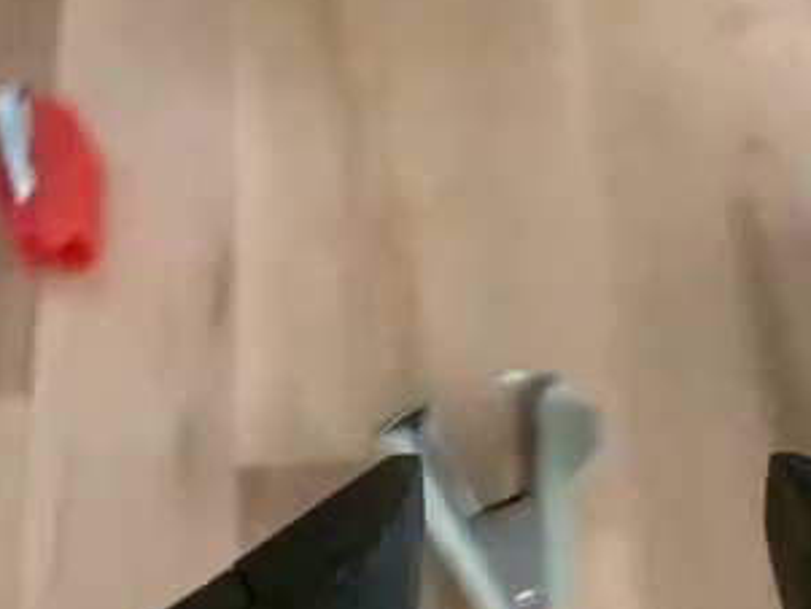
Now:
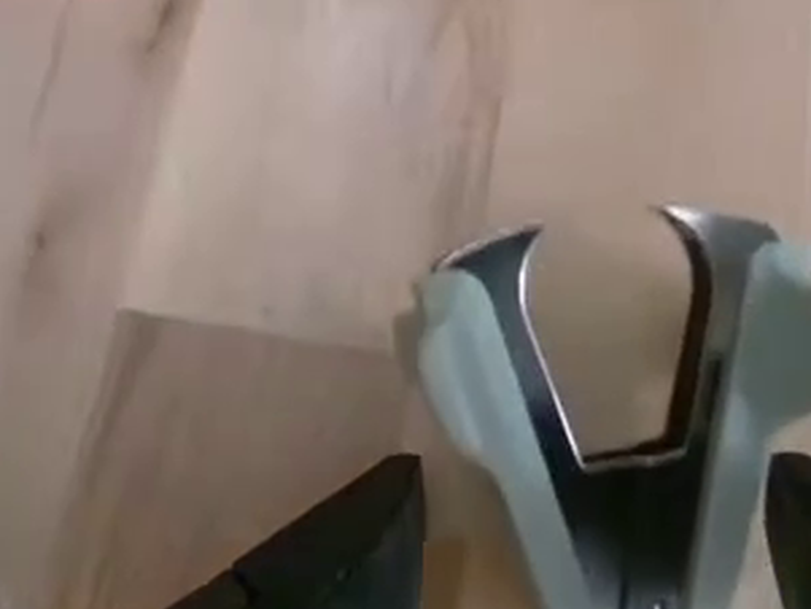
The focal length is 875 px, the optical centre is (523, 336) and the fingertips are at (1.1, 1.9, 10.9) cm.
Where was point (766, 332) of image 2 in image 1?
[562, 423]
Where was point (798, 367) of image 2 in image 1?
[571, 445]
